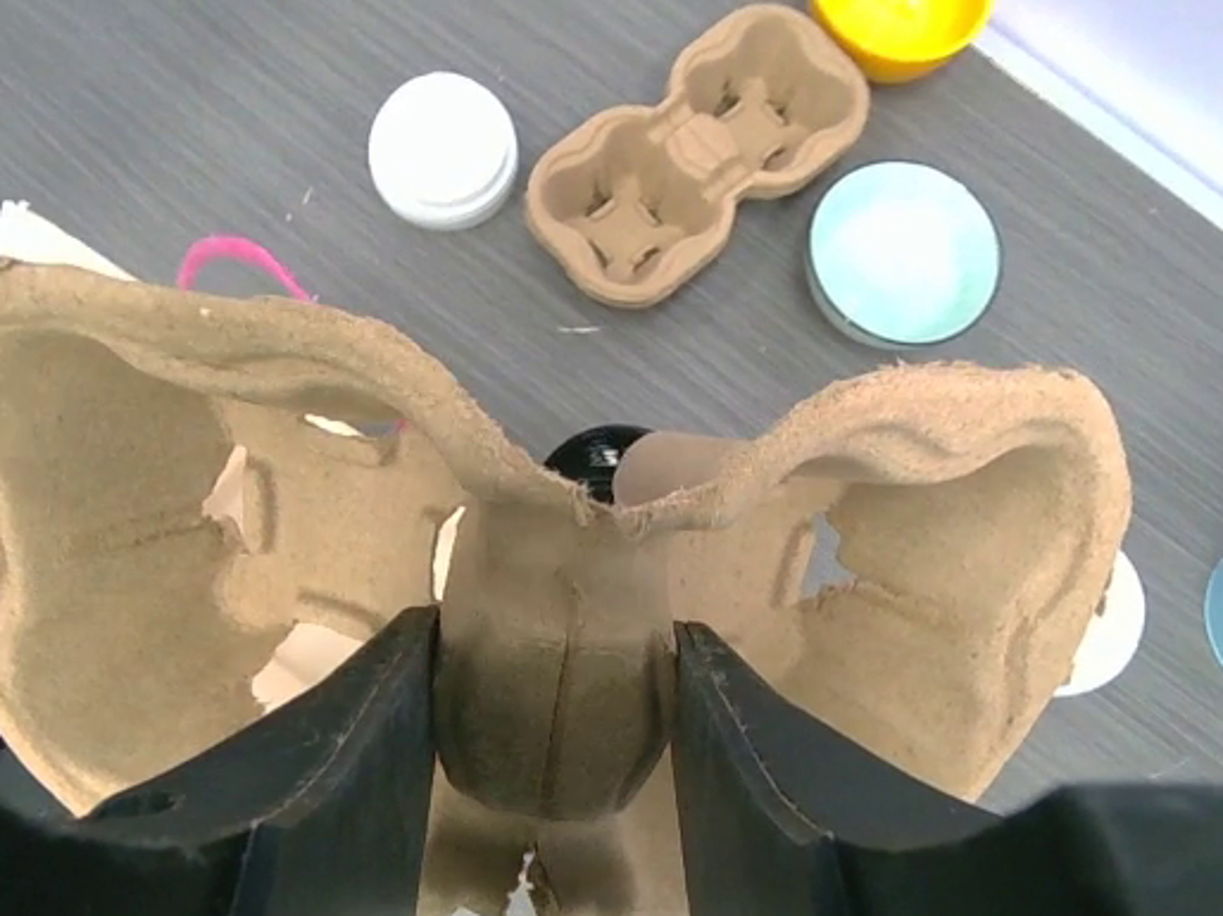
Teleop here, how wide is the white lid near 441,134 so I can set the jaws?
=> 0.088 metres.
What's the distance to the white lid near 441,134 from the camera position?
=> 0.551 metres.
